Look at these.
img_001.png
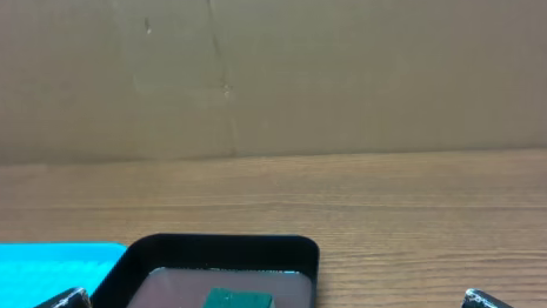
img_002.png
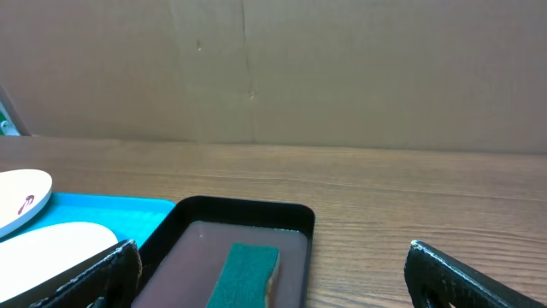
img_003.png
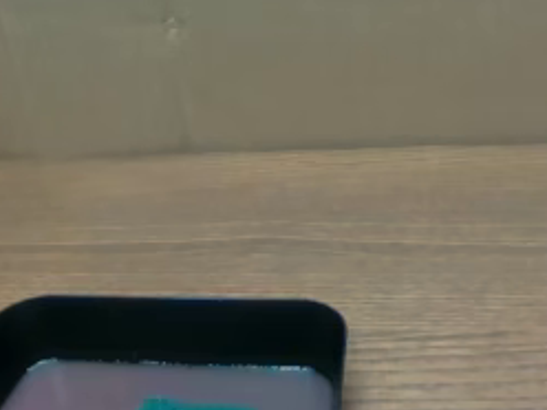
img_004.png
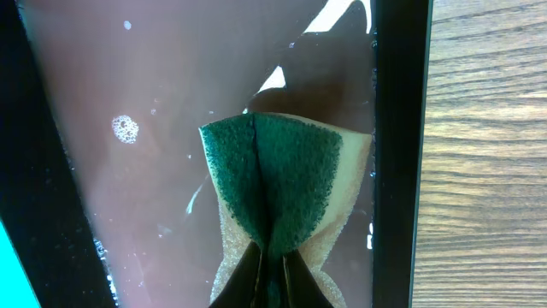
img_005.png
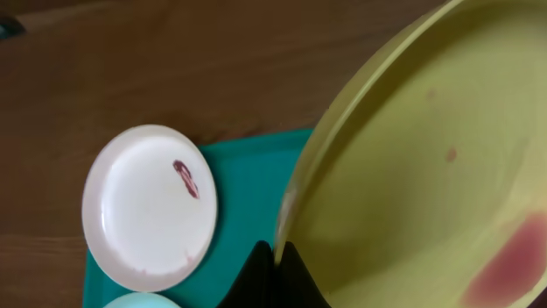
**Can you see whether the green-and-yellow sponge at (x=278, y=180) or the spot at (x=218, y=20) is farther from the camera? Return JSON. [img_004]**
{"answer": "spot at (x=218, y=20)"}

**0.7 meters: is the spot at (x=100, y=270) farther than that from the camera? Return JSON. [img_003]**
{"answer": false}

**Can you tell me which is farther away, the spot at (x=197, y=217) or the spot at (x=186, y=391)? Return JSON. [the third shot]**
{"answer": "spot at (x=197, y=217)"}

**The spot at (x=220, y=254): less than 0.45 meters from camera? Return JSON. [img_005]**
{"answer": true}

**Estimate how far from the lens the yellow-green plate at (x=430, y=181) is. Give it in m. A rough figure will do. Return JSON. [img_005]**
{"answer_m": 0.10}

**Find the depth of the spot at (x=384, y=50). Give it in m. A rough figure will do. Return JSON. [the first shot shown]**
{"answer_m": 0.55}

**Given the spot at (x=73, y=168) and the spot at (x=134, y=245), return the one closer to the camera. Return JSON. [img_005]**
{"answer": "spot at (x=134, y=245)"}

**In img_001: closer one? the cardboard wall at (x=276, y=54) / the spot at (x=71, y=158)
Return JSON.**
{"answer": "cardboard wall at (x=276, y=54)"}

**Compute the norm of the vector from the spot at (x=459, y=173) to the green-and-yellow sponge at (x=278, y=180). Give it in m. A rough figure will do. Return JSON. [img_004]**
{"answer_m": 0.10}

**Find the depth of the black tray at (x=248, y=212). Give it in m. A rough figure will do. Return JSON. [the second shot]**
{"answer_m": 0.38}

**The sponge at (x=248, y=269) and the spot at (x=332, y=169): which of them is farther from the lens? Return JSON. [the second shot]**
{"answer": "spot at (x=332, y=169)"}

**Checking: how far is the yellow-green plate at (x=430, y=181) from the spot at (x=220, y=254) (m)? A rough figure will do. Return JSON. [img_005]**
{"answer_m": 0.26}

